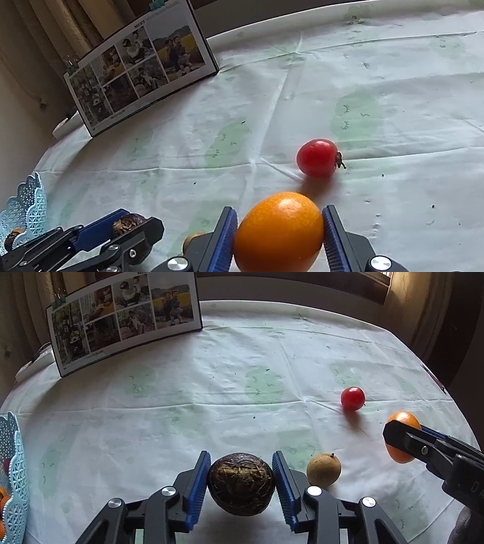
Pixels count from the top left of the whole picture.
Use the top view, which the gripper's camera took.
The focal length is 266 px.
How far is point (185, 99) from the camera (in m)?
0.366
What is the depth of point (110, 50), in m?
0.368
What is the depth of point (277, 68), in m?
0.329
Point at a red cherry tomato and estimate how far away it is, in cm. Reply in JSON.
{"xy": [317, 157], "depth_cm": 17.6}
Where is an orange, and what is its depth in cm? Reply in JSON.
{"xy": [279, 238], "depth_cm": 9.9}
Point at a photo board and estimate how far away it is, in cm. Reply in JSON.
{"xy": [139, 64], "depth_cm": 38.2}
